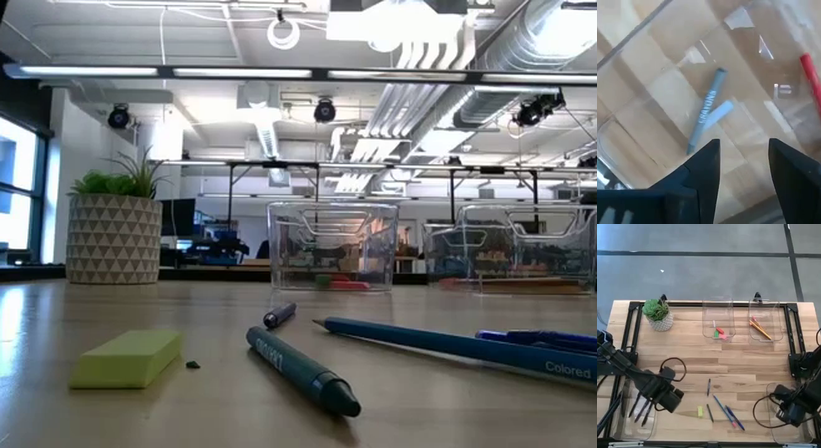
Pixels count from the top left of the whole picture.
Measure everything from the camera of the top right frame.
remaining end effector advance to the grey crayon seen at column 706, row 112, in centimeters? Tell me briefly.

8.3 cm.

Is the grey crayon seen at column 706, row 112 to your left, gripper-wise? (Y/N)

Y

